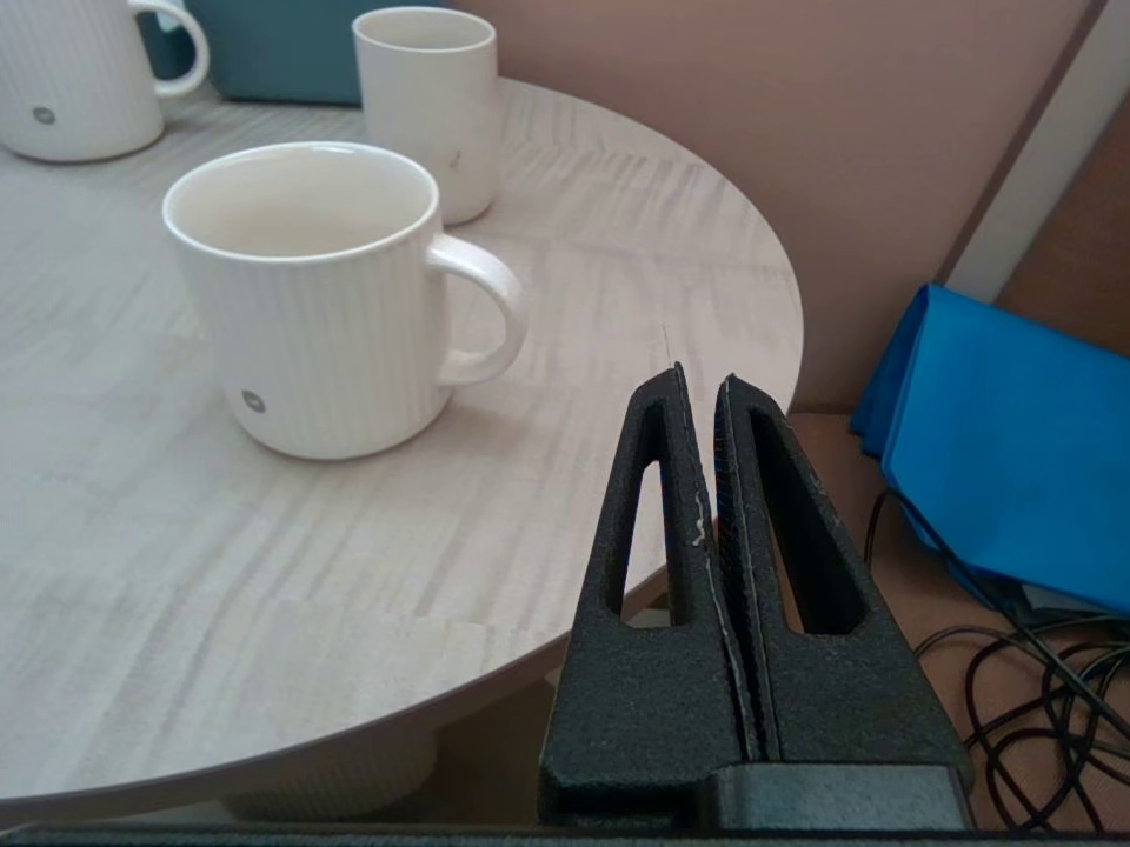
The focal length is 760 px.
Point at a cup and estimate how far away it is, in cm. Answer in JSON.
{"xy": [319, 301], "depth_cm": 22.9}
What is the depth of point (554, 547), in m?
0.252
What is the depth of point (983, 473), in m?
0.576
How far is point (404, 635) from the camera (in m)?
0.225
